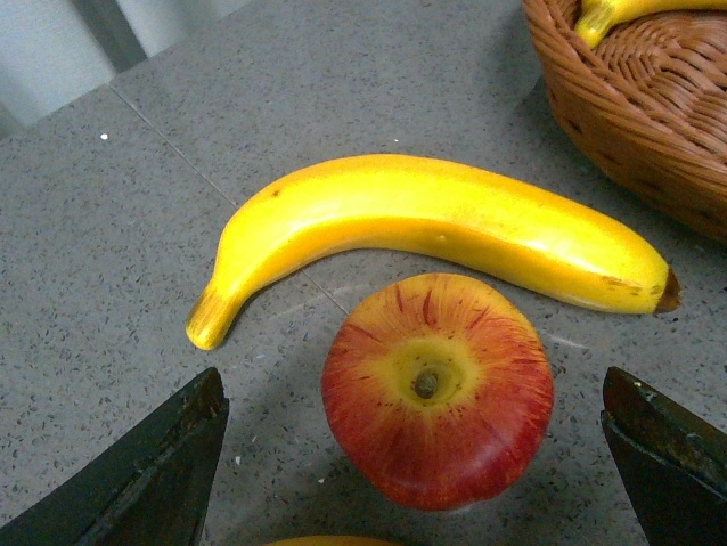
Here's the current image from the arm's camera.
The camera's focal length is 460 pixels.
From the camera, how far is the spot at pixel (238, 166)? A rough figure will do. Tell me briefly.

Maybe 10 inches.

Which one's further back, the spot at pixel (361, 162) or the spot at pixel (594, 25)? Answer in a sentence.

The spot at pixel (594, 25) is the more distant one.

Which is nearer to us in this shot, the spot at pixel (637, 247) or the spot at pixel (430, 464)? Tell me briefly.

Looks like the spot at pixel (430, 464).

Compare the depth of the spot at pixel (27, 246) and the spot at pixel (413, 390); which is closer to the camera? Tell me briefly.

Looks like the spot at pixel (413, 390).

